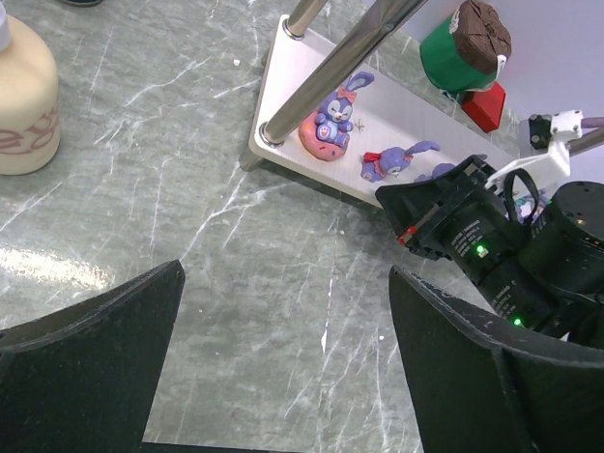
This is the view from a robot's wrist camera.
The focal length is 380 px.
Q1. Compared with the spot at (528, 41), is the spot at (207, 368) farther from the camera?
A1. no

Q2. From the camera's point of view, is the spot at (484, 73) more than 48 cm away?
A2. yes

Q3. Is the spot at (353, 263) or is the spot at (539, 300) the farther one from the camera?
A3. the spot at (353, 263)

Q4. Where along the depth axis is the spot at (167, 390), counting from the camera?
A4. 33.8 cm

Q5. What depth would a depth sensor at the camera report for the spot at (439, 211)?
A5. 32.6 cm

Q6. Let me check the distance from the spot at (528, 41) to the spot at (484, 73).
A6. 13.1 cm

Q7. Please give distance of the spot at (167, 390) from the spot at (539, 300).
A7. 31.3 cm

